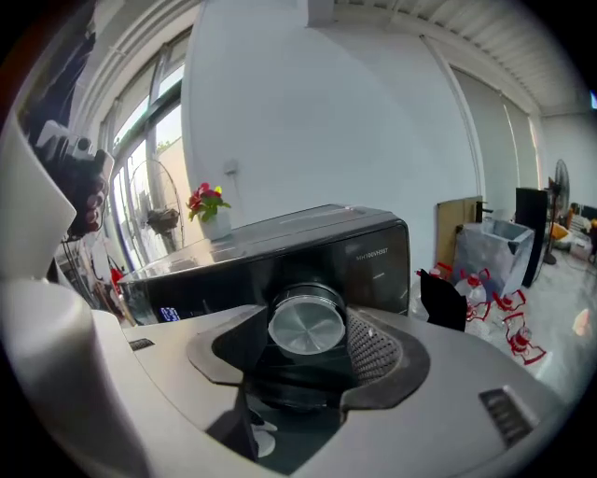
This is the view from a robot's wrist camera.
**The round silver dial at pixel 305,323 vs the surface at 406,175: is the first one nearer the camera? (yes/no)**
yes

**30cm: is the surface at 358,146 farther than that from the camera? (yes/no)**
yes

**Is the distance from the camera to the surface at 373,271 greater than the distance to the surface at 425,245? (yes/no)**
no

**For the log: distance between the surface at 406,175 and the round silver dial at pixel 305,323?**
105.6cm

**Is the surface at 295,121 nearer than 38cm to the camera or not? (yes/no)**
no

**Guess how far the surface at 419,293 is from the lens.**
62.2cm

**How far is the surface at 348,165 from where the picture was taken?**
78.0cm

